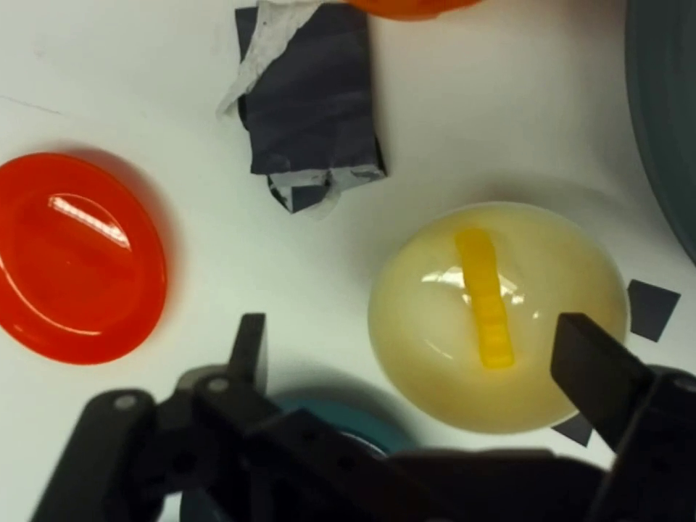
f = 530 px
Which is the more distant of point column 399, row 479 and point column 110, row 166?

Point column 110, row 166

What's the z-distance of point column 19, row 112 from the camera, in cm?

22.0 cm

How far away from the viewer does the small plate at column 418, row 362 sit, in cm?

18.8 cm

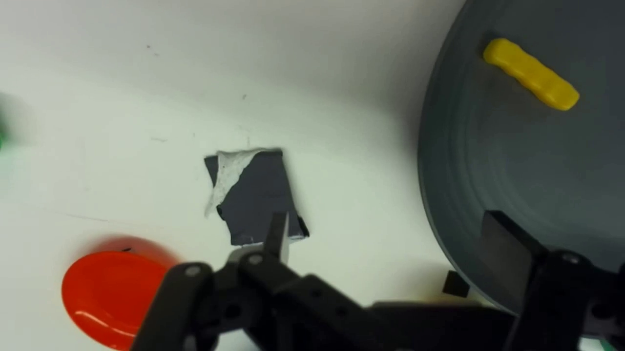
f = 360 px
Which is the more distant of the red plate at column 109, row 292 and the dark grey plate at column 527, row 161?

The red plate

What's the z-distance of point column 386, row 59 from the camera, in cm?

19.8 cm

How far away from the viewer does point column 433, row 240 sit, in cm?

24.1 cm

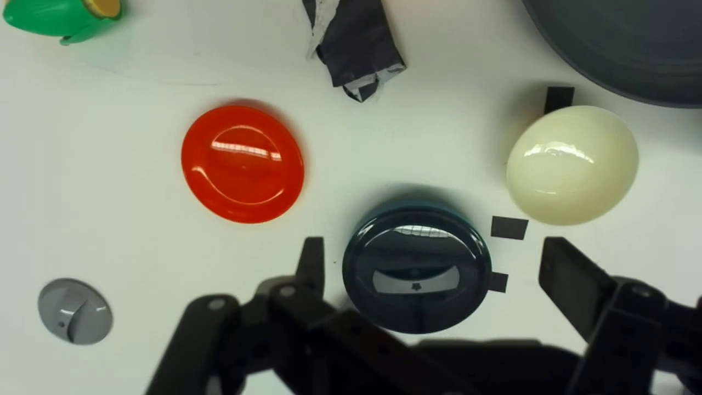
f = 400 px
What's the z-distance of the lidded pan at column 417, row 258 from the camera, in cm?

30.6 cm

How far away from the viewer does point column 91, row 48 sit, in cm?

30.0 cm

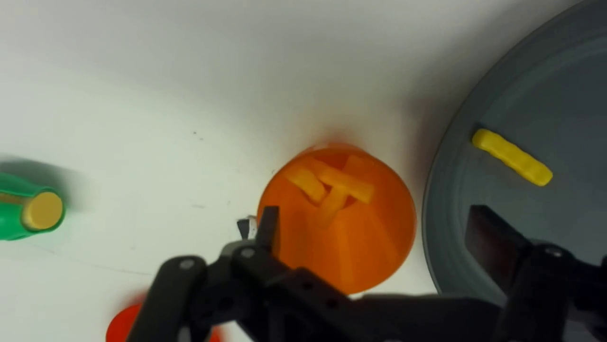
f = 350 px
What's the z-distance of point column 105, row 157 from the camera, in cm?

25.0 cm

How far away from the viewer does point column 519, row 176 sit, in cm?

23.4 cm

